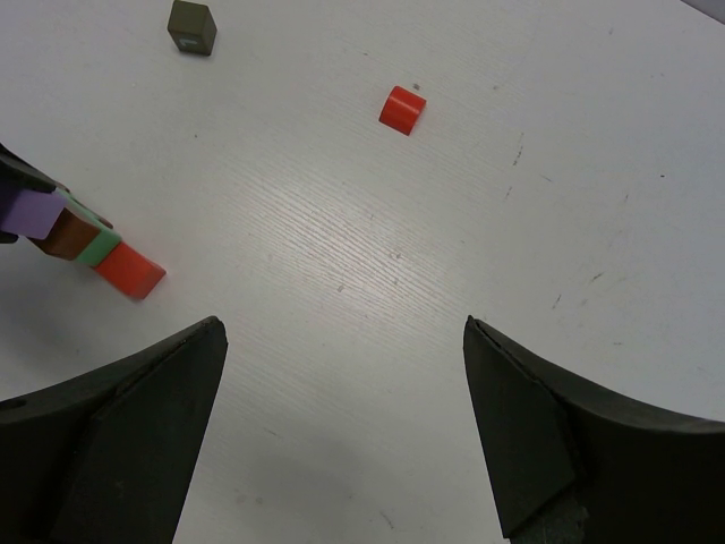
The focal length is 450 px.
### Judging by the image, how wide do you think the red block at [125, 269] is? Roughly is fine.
Roughly 0.04 m.

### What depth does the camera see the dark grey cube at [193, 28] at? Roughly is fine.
Roughly 0.37 m.

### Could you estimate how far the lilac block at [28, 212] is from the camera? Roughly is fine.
Roughly 0.26 m.

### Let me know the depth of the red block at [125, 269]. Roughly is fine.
Roughly 0.34 m.

